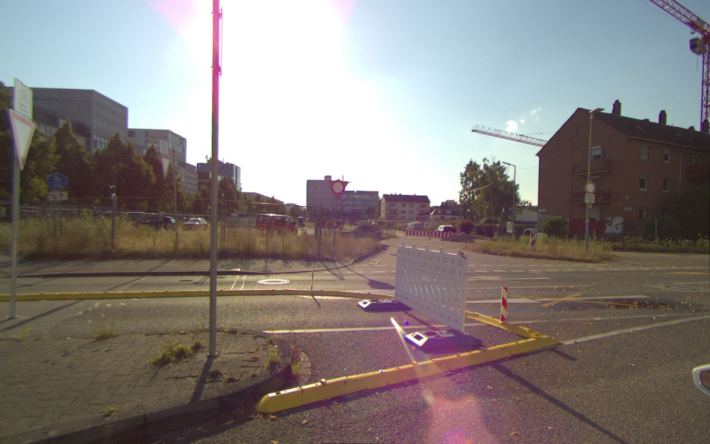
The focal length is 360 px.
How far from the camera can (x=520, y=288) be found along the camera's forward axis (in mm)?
8453

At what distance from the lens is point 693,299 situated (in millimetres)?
7551

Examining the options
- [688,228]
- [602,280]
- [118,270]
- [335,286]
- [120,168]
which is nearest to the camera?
[335,286]

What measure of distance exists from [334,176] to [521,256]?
9873mm

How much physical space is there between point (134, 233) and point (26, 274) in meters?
6.17

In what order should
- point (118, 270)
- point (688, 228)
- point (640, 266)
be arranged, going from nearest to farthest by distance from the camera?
point (118, 270) → point (640, 266) → point (688, 228)

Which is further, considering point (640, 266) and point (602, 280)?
point (640, 266)

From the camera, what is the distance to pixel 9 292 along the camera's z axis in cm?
628

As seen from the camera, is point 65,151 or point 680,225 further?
point 65,151

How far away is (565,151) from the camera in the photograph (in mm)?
38079

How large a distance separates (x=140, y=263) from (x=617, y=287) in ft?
41.3

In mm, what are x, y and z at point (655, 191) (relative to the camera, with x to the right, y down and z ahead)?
(28667, -3045, 35017)

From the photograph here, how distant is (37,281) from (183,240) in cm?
545

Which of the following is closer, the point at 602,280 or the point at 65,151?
the point at 602,280

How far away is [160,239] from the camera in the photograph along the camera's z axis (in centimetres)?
1296

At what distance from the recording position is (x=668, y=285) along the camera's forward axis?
942 centimetres

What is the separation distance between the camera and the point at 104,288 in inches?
269

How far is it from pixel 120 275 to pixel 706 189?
138 feet

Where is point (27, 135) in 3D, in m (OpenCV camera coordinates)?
(-4.95, -1.29, 5.46)

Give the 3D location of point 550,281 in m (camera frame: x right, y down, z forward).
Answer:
(5.16, 1.45, 9.72)

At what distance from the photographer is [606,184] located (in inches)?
1347

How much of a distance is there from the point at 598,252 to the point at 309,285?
16.5 m

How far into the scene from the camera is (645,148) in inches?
1351
